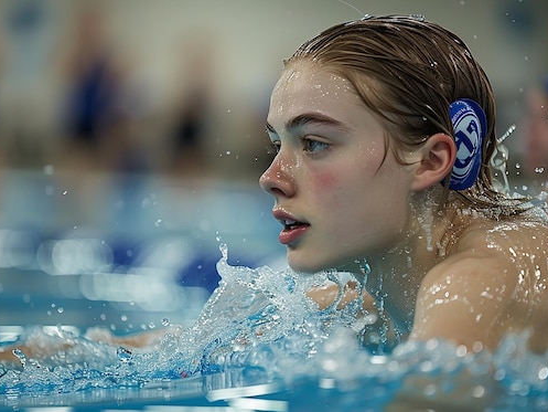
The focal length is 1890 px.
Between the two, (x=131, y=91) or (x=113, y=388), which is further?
(x=131, y=91)

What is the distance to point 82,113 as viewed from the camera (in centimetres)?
1711

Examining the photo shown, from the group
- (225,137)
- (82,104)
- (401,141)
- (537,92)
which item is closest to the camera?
(401,141)

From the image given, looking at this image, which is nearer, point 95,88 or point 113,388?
point 113,388

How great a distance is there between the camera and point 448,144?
3578 mm

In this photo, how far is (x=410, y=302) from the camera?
12.5 feet

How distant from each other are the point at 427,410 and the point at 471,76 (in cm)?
126

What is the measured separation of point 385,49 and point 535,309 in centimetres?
61

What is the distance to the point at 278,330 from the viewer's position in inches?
167

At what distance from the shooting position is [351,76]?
3.45m

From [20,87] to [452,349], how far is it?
58.1ft

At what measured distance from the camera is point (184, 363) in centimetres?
405

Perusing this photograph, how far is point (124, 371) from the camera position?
4014 mm

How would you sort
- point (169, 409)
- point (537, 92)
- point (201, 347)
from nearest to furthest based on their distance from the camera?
point (169, 409), point (201, 347), point (537, 92)

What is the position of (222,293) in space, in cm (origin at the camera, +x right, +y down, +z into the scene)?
(-13, 21, 455)

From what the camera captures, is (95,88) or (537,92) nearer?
(537,92)

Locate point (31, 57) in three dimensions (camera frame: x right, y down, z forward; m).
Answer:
(-2.55, -1.56, 19.88)

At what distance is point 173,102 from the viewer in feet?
69.9

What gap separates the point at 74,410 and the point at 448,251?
962 mm

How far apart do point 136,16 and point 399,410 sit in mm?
19271

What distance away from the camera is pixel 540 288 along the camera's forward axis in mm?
3259

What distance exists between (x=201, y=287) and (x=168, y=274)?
2.69ft

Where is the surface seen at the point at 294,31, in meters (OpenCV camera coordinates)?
(0.25, -2.05, 22.22)
